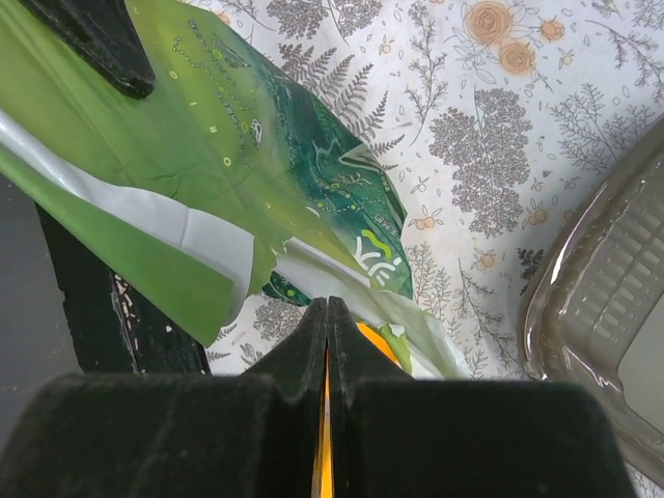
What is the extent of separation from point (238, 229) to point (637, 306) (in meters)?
0.287

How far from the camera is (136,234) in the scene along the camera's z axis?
89 millimetres

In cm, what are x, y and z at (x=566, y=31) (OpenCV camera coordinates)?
(20.7, -19.6, 35.6)

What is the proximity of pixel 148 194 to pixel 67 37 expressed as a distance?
4.8cm

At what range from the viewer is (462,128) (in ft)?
1.186

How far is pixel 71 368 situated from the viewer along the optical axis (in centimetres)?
39.0

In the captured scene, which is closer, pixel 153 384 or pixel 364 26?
pixel 153 384

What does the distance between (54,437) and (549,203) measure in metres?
0.389

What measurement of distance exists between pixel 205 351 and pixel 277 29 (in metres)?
0.308

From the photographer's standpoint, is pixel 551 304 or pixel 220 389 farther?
pixel 551 304

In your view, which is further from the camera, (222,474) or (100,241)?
(100,241)

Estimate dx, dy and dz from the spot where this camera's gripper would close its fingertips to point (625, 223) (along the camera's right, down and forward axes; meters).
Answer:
(0.200, -0.039, 0.124)

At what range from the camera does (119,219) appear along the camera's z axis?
0.285 feet

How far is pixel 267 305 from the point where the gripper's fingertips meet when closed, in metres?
0.233

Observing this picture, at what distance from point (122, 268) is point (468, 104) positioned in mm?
349

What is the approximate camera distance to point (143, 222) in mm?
91

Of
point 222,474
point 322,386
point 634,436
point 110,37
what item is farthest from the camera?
point 634,436

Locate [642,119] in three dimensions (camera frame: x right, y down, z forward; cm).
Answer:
(26.8, -11.6, 34.8)

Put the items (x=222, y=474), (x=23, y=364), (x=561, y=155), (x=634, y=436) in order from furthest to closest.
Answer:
1. (x=23, y=364)
2. (x=561, y=155)
3. (x=634, y=436)
4. (x=222, y=474)

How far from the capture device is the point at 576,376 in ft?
0.880

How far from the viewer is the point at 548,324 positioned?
0.281 m

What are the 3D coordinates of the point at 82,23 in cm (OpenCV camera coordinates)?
(-6.3, -5.8, 10.1)

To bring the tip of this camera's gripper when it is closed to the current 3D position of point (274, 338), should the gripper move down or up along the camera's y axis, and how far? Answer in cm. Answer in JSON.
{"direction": "down", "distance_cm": 5.9}

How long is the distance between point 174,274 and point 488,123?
33.9 cm

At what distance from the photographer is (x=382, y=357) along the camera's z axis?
9.1cm

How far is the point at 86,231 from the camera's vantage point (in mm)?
82

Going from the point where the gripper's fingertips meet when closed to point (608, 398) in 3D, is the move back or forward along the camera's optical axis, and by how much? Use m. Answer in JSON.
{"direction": "forward", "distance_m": 0.116}
